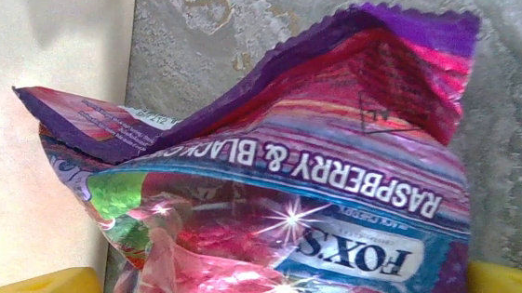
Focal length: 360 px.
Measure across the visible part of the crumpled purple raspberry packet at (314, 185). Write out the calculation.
Real size ~ 9.4 cm
Opposite edges: (66, 185), (466, 185)
Size in pixels = 466 - 66 = 400 px
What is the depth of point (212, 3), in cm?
12.7
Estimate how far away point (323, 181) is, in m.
0.07
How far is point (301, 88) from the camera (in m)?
0.07
